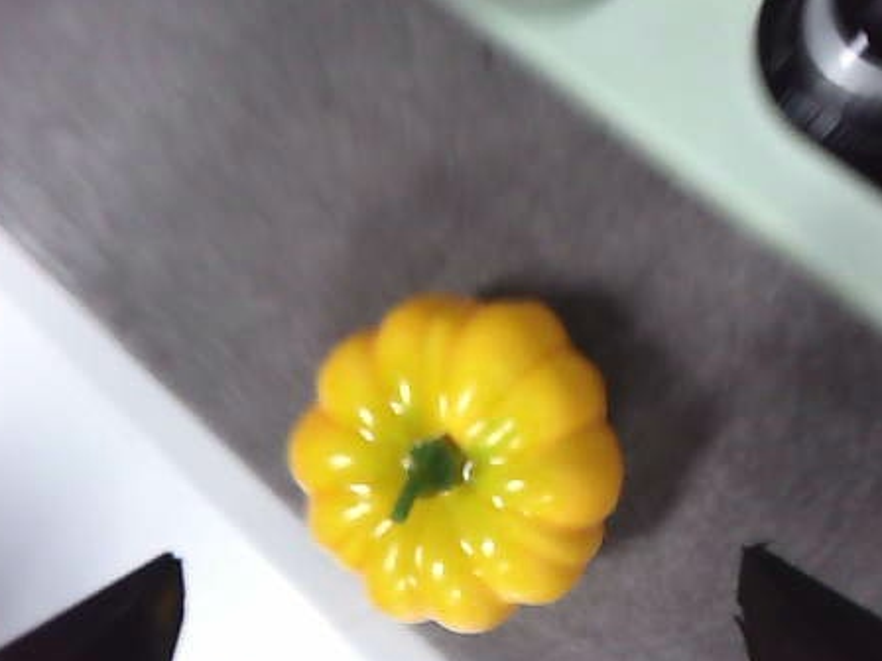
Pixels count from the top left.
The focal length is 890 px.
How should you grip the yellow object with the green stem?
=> Close your jaws gently around its rounded sides rather than pulling on the thin stem.
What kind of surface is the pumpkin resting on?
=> It is sitting on a dark grey surface, next to a white edge.
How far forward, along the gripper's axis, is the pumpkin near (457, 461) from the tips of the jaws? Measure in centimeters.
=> 7.4 cm
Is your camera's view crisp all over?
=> No, it is somewhat blurry.
